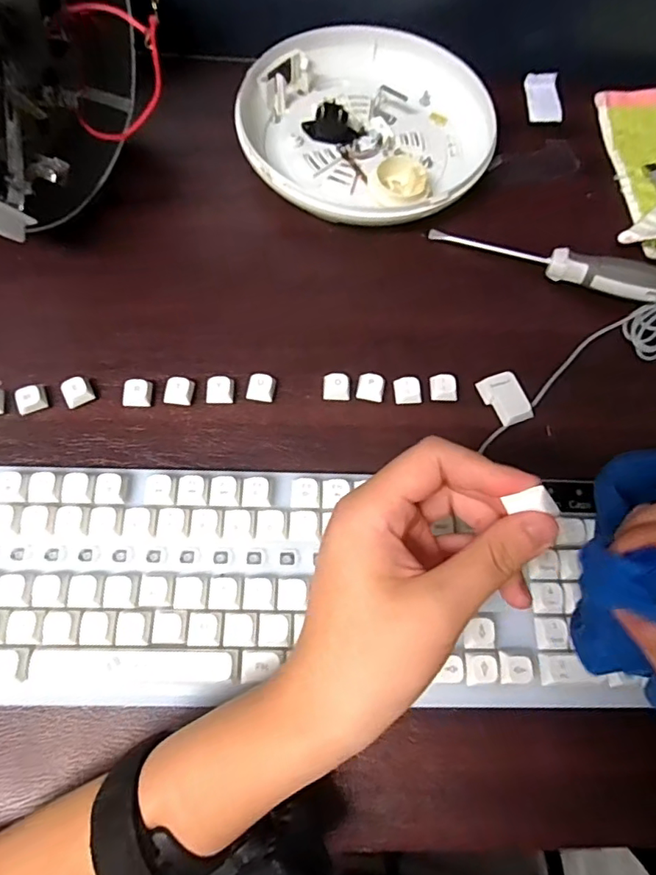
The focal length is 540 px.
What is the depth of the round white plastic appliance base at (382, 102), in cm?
44.0
